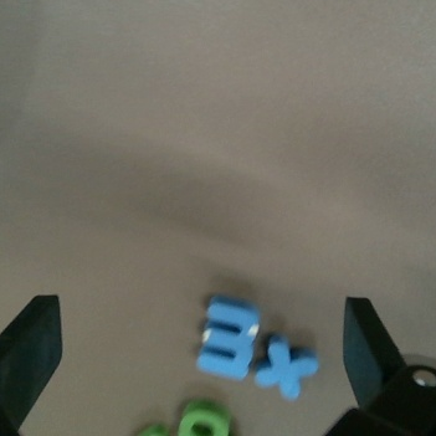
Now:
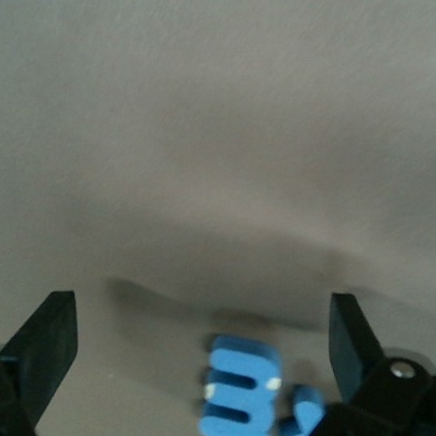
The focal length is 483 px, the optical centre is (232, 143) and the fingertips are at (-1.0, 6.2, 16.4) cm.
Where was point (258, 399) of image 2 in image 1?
[242, 342]
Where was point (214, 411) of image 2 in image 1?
[208, 352]
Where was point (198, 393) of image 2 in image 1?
[196, 339]
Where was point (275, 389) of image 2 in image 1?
[254, 334]
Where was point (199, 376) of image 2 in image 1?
[198, 326]
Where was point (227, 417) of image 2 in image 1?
[218, 357]
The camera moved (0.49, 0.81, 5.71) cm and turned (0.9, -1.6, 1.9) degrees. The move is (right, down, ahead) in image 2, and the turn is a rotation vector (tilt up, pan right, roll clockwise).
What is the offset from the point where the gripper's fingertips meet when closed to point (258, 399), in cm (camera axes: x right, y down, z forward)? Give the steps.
Match in image 1: (242, 342)
Lens distortion: small
Corrected for the turn = (242, 342) rotated by (-0.9, 1.6, -1.9) degrees = (262, 351)
Disparity in y = 351 - 399 = -48 px
Pixels from centre = 351 - 143 = 208 px
Depth = (focal length × move down - pixels from centre × move ahead) / disparity = (483 × 0.81 - 208 × 5.71) / (-48) = (391.23 - 1187.68) / (-48) = -796.45 / (-48) = 16.6 cm
Right of the camera = (x - centre x) × depth / focal length = (258 - 232) × 16.6 / 483 = 0.9 cm
Down from the camera = (y - centre y) × depth / focal length = (399 - 143) × 16.6 / 483 = 8.8 cm
From the fingertips = (right, down, depth) - fingertips = (0.9, 8.8, 16.6) - (-1.0, 6.2, 16.4) = (1.9, 2.6, 0.2) cm
Between the fingers? no
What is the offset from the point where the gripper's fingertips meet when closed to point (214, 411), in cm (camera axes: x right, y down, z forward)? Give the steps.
Match in image 1: (208, 352)
Lens distortion: small
Corrected for the turn = (208, 352) rotated by (-0.9, 1.6, -1.9) degrees = (228, 361)
Disparity in y = 361 - 411 = -50 px
Pixels from centre = 361 - 143 = 218 px
Depth = (focal length × move down - pixels from centre × move ahead) / disparity = (483 × 0.81 - 218 × 5.71) / (-50) = (391.23 - 1244.78) / (-50) = -853.55 / (-50) = 17.1 cm
Right of the camera = (x - centre x) × depth / focal length = (214 - 232) × 17.1 / 483 = -0.6 cm
Down from the camera = (y - centre y) × depth / focal length = (411 - 143) × 17.1 / 483 = 9.5 cm
From the fingertips = (right, down, depth) - fingertips = (-0.6, 9.5, 17.1) - (-1.0, 6.2, 16.4) = (0.4, 3.3, 0.7) cm
Between the fingers? no
